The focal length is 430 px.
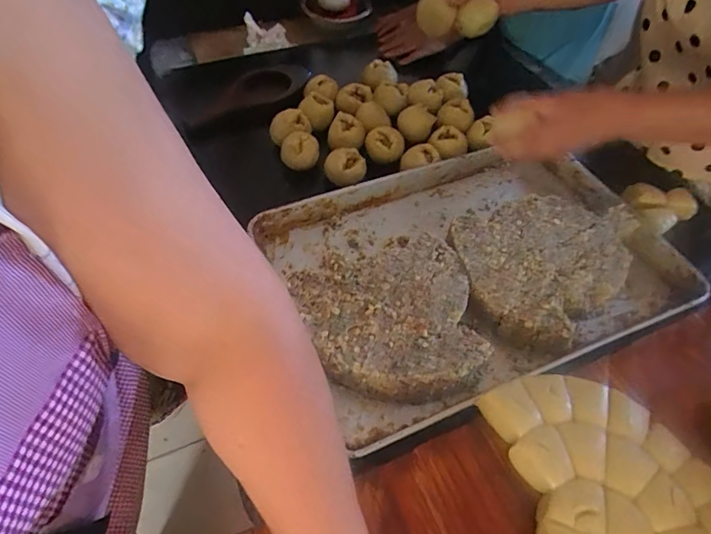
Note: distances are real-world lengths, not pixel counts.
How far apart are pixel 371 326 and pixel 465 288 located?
15.1 centimetres

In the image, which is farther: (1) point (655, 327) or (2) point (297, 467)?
(1) point (655, 327)

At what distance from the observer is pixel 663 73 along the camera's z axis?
0.76 m

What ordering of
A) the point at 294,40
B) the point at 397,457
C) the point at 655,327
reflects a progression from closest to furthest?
the point at 397,457, the point at 655,327, the point at 294,40

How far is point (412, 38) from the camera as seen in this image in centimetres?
102.4

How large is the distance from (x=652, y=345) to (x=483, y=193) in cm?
36.3

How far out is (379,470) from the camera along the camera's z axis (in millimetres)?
474

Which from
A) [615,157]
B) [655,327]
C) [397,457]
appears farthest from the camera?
[615,157]

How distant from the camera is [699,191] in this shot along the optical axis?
0.80 metres

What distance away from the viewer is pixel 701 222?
0.82 m

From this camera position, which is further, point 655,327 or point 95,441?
point 655,327

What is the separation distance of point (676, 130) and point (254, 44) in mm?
914

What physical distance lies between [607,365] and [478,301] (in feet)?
0.61

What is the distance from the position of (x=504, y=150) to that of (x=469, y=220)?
0.409 feet

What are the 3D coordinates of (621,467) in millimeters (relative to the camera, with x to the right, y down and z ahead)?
(279, 209, 450)

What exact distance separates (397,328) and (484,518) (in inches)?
9.06

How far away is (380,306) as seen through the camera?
584 millimetres

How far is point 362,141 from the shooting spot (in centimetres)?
80.6

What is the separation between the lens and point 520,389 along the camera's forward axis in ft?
1.61

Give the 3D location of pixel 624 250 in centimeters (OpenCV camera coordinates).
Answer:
(41.0, -2.5, 65.5)

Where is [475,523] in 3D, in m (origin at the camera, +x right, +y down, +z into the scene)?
(0.124, 0.267, 0.447)

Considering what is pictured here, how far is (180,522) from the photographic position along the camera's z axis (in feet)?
3.61

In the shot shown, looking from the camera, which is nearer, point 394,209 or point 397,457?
point 397,457
